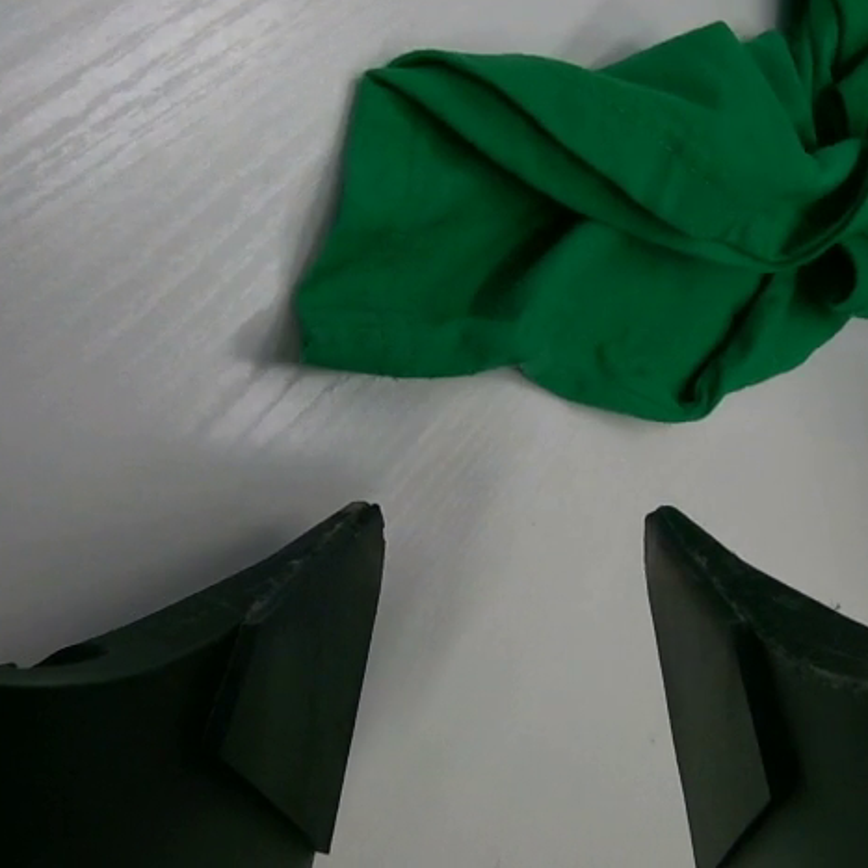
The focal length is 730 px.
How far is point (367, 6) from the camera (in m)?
0.155
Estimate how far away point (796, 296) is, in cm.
30.3
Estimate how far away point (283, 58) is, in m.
0.142
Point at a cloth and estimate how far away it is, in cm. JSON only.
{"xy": [645, 231], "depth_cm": 20.3}
